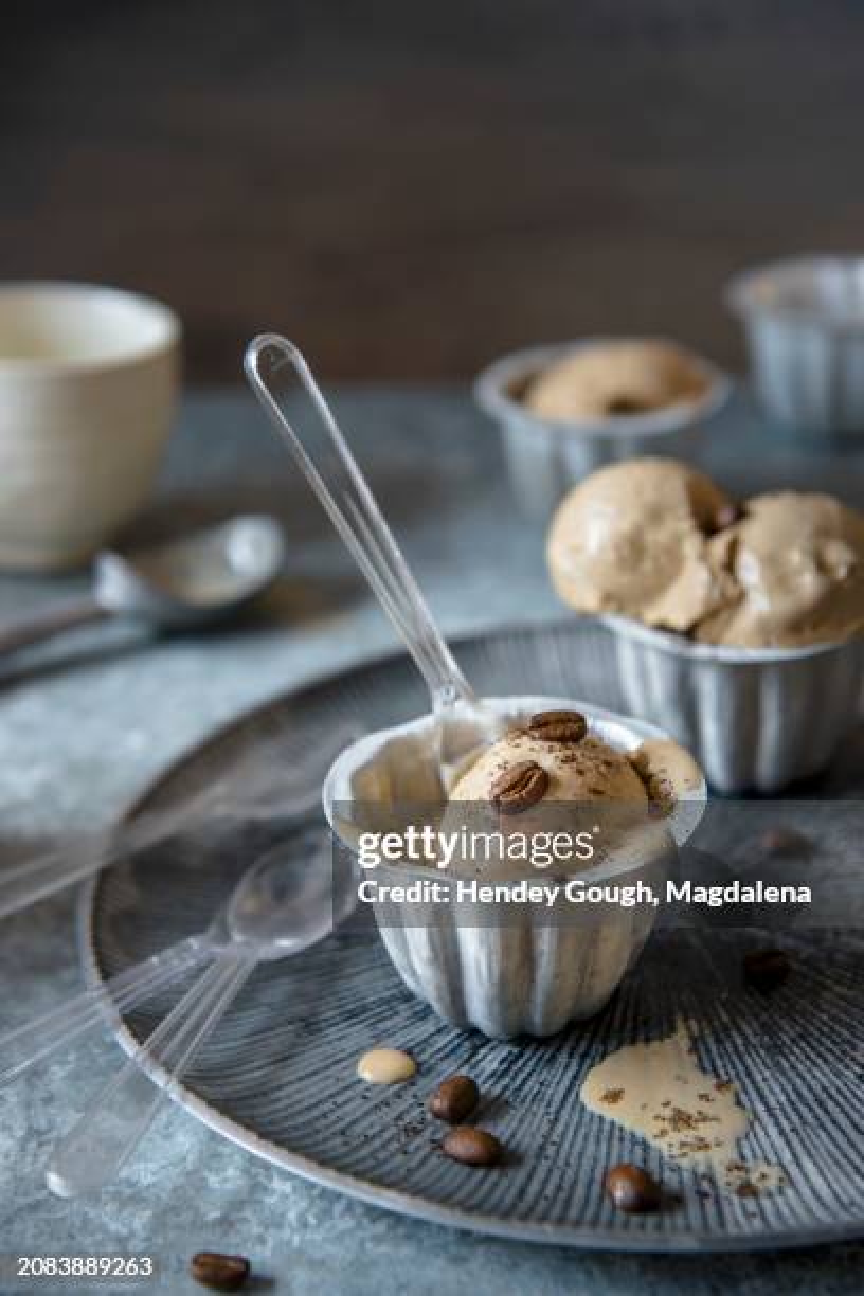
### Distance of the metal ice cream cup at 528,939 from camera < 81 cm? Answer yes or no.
Yes

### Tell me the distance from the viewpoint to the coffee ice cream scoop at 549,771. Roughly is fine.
51 cm

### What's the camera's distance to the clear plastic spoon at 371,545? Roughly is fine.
54 cm

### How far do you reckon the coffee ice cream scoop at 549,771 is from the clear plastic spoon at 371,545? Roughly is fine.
7 cm

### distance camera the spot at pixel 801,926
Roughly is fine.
54 cm

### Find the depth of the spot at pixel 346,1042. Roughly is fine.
50 cm

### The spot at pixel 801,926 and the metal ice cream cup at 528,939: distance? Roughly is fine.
8 cm

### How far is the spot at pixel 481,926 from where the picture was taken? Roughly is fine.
48 cm

